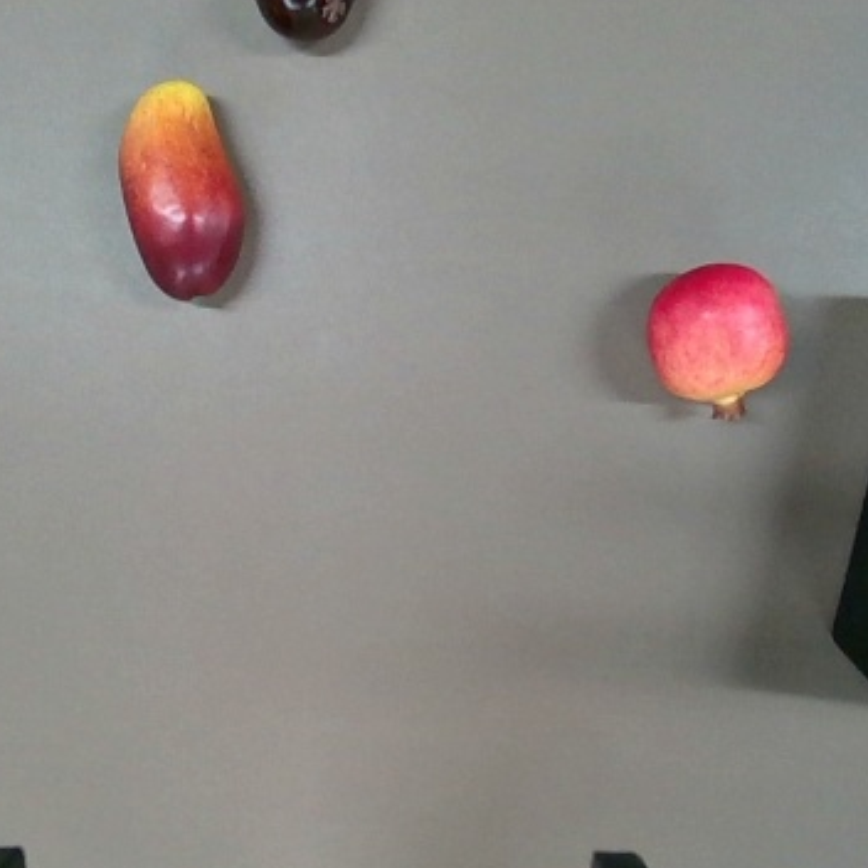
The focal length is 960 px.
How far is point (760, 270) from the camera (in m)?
0.57
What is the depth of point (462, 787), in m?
0.65
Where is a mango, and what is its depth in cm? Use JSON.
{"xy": [176, 171], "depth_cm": 53.4}
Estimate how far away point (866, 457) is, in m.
0.59
